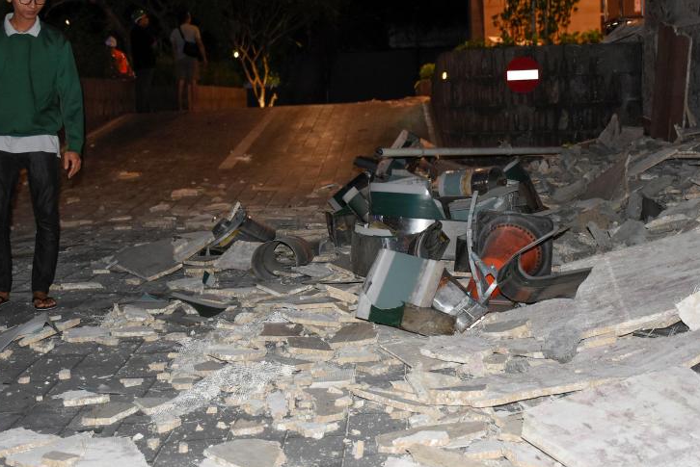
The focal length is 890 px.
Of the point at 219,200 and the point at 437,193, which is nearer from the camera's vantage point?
the point at 437,193

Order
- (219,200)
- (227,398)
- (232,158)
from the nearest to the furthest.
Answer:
(227,398) < (219,200) < (232,158)

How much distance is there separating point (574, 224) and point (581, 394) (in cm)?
309

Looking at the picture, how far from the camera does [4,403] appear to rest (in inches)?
158

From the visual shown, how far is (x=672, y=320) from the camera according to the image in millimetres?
4015

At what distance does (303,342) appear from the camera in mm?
4476

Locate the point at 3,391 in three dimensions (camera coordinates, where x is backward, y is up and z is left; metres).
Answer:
(-4.18, -0.73, 1.59)

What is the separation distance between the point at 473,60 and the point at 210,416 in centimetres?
831

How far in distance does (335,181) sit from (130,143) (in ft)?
15.7

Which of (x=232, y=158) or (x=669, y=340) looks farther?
(x=232, y=158)

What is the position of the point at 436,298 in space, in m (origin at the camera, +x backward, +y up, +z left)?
(-4.63, -0.34, -0.45)

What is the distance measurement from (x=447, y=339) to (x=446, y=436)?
1.02 metres

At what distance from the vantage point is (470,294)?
4839mm

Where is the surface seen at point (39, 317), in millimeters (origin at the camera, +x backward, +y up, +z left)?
(-5107, -472, 1751)

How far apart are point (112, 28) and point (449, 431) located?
2187 centimetres

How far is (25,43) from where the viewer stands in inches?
213

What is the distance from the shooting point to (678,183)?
6.43m

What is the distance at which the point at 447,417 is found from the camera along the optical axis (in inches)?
138

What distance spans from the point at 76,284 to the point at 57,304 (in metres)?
0.47

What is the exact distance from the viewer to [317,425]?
3.54m

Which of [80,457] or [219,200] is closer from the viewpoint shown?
[80,457]

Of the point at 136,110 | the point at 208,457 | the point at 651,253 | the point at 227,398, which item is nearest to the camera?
the point at 208,457

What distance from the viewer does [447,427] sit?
3384mm
